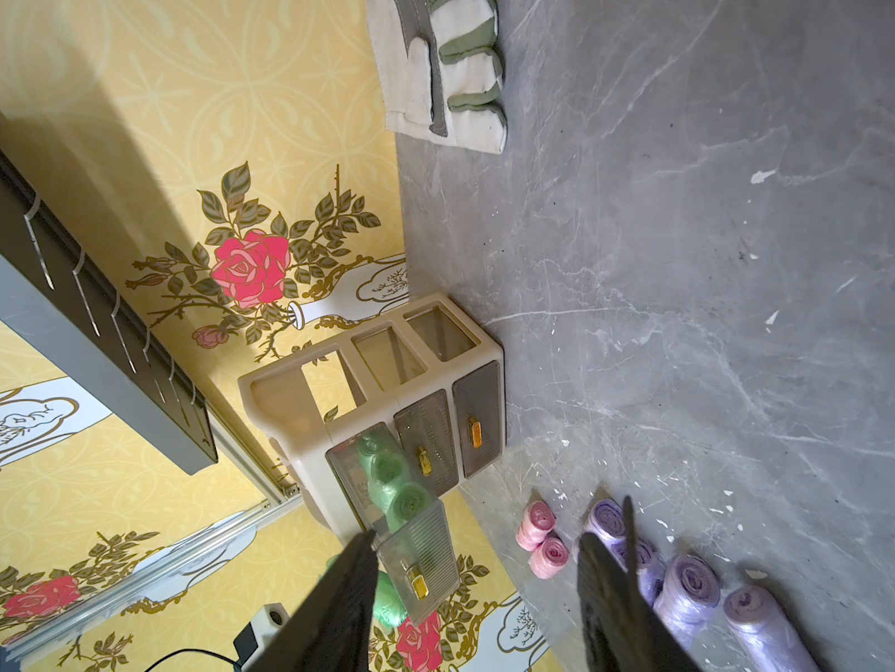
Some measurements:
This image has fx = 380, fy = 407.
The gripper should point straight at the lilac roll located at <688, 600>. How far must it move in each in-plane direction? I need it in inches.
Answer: That's 6.6 inches to the right and 8.2 inches down.
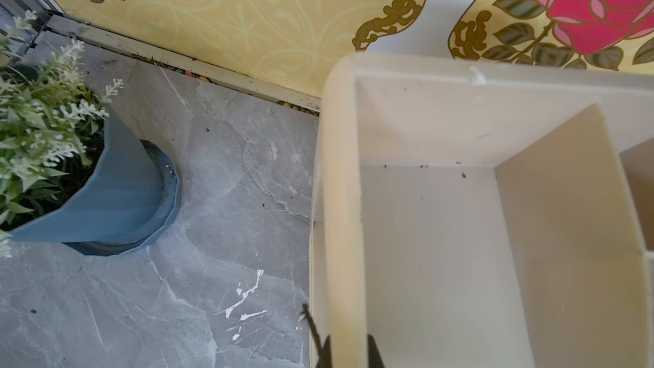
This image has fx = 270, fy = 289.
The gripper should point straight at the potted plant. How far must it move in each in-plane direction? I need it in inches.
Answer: That's 8.1 inches to the left and 0.5 inches up.
